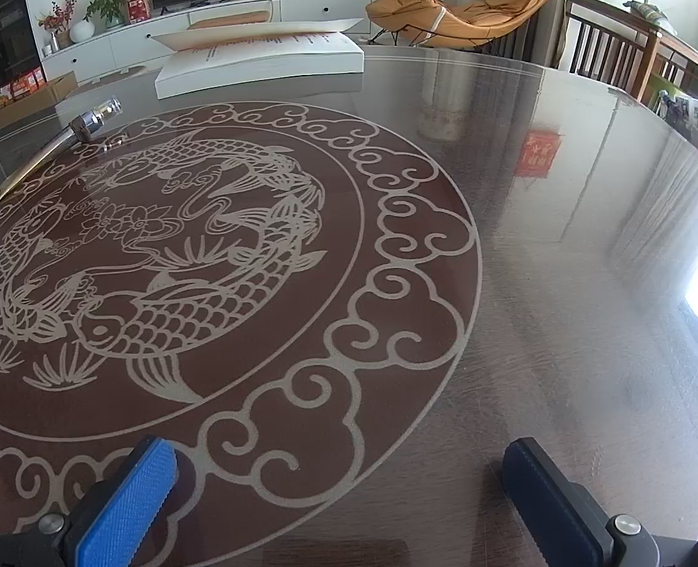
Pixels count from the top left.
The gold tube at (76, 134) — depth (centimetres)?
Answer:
25.4 centimetres
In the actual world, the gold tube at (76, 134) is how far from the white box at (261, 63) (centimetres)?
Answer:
18.3 centimetres
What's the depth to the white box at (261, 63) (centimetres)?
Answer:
32.8 centimetres
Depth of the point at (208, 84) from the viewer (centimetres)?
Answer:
32.7 centimetres
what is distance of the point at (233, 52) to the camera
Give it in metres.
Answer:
0.342 metres
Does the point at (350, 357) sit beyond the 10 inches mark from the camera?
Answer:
no
